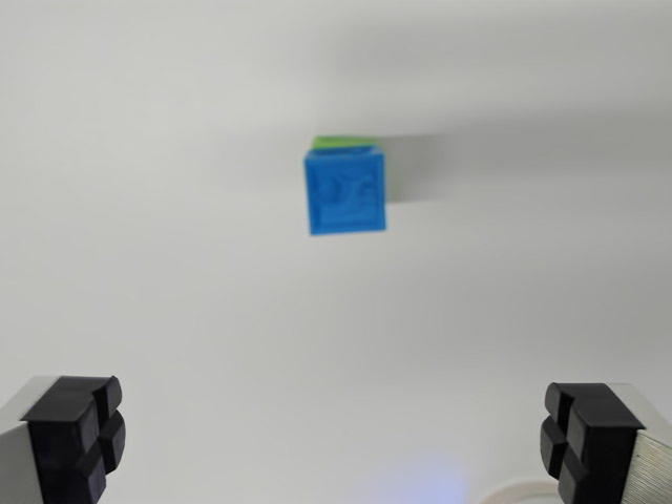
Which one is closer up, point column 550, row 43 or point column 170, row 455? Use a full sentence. Between point column 170, row 455 and point column 550, row 43, the nearer to the camera turns out to be point column 550, row 43.
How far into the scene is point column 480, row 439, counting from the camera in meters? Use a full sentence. Judging by eye, point column 480, row 439 is 0.536m from the camera.
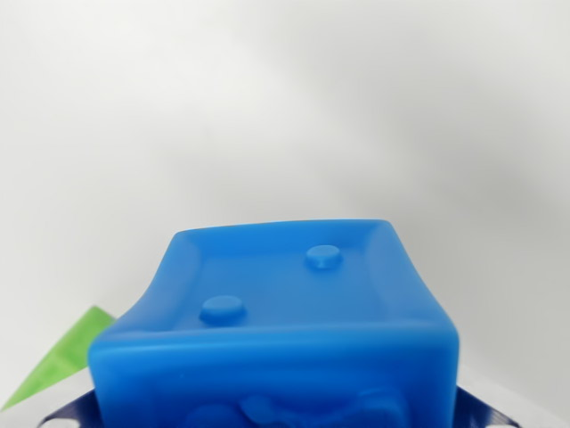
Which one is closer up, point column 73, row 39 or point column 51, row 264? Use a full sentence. Between point column 51, row 264 and point column 73, row 39, the nearer to the camera turns out to be point column 73, row 39.
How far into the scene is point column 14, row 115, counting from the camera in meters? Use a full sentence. Judging by eye, point column 14, row 115 is 0.255m from the camera.
